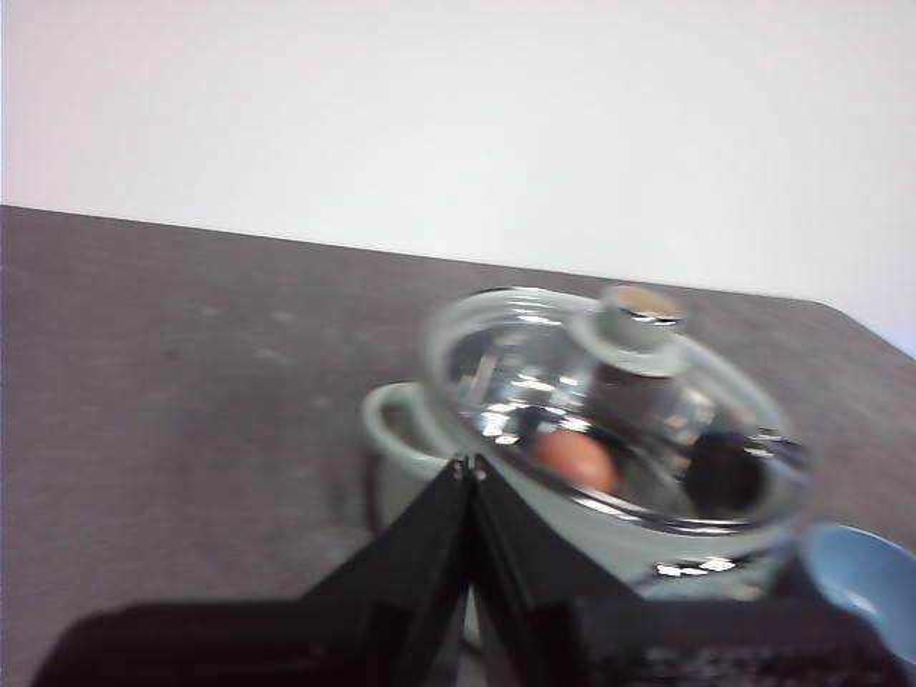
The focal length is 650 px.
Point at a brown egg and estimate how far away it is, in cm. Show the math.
Location: (574, 454)
Edges: (539, 438), (617, 477)
Size in pixels = sqrt((617 - 539)^2 + (477 - 438)^2) = 87 px
True size ≈ 5.5 cm
Distance = focal length * true size / size in pixels = 650 * 5.5 / 87 = 41.1 cm
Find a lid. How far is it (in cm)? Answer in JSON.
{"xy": [666, 440], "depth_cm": 46.5}
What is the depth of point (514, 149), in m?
0.842
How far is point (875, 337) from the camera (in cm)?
105.5
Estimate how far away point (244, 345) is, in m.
0.580
